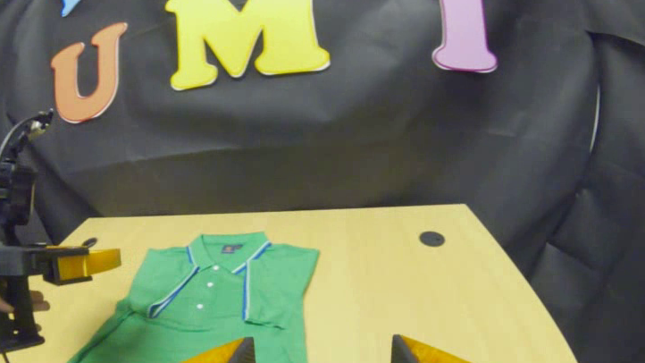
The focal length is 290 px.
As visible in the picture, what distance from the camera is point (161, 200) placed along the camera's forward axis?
68.0 cm

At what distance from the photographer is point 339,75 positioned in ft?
1.824

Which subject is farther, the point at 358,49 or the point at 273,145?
the point at 273,145

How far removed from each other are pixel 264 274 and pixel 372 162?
0.360m

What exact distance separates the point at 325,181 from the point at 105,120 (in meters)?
0.606

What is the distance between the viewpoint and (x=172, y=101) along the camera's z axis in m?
0.573

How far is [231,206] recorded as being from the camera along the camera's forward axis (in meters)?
0.691

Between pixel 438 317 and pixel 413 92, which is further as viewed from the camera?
pixel 413 92

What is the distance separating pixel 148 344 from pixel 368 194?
1.904 feet

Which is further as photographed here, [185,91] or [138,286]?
[185,91]

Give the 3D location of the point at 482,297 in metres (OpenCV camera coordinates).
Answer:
(0.263, 0.202, 0.375)

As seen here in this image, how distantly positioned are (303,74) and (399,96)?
20.5 centimetres

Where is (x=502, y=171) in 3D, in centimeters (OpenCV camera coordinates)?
(46.0, -4.6, 63.4)

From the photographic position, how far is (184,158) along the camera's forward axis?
2.054 ft

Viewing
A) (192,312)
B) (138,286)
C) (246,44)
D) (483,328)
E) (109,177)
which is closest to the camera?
(483,328)

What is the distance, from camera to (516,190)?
25.55 inches

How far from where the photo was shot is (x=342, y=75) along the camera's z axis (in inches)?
21.88

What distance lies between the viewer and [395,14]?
1.634ft

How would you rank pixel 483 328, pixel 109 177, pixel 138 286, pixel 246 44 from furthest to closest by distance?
pixel 109 177 → pixel 246 44 → pixel 138 286 → pixel 483 328

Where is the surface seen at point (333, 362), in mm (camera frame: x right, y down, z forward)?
(15, 254, 291)

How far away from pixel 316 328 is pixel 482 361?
0.791 feet

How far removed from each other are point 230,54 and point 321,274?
0.536 m

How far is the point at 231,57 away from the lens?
1.778 ft
